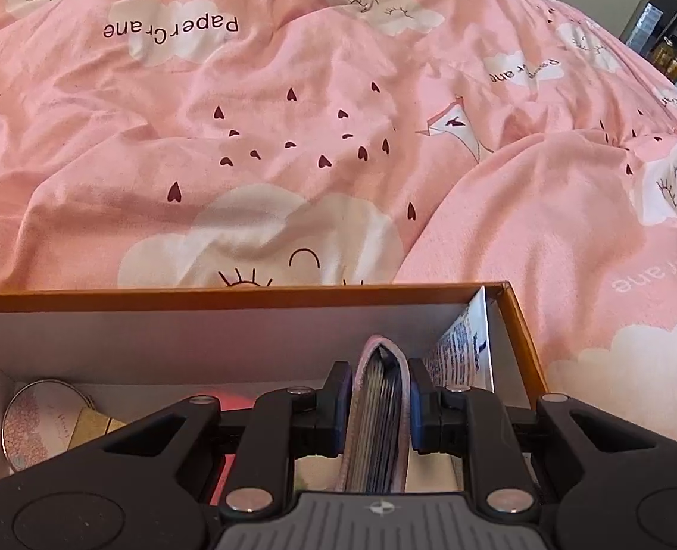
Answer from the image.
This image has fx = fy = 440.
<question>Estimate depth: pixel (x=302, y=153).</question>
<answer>34.4cm</answer>
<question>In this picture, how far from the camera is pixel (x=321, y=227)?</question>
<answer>32.5cm</answer>
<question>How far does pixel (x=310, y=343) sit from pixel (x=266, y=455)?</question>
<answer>15.5cm</answer>
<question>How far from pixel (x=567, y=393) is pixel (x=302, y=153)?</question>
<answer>26.1cm</answer>
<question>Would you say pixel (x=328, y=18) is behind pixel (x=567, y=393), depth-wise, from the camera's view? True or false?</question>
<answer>true</answer>
